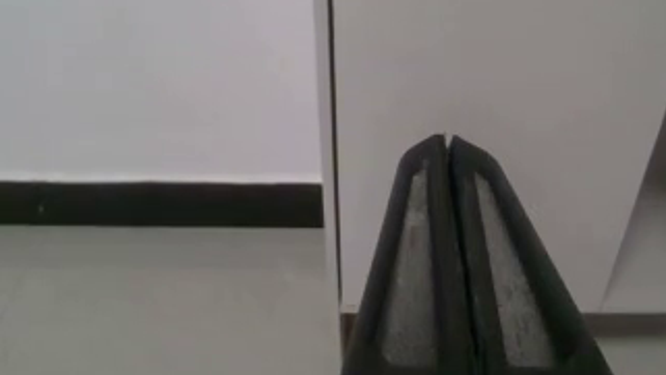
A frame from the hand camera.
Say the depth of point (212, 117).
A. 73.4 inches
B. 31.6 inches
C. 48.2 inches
B. 31.6 inches
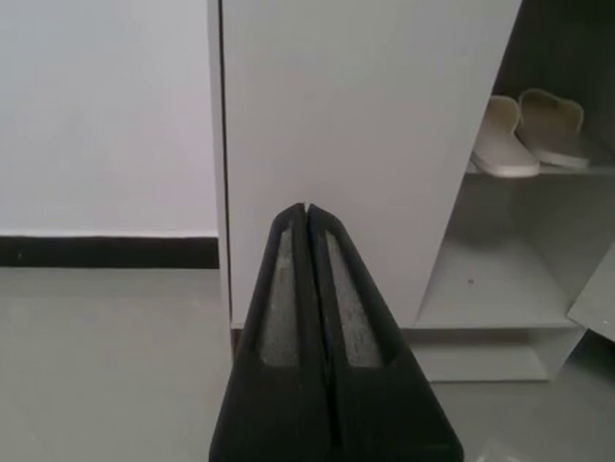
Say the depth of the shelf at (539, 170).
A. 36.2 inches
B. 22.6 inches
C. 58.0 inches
B. 22.6 inches
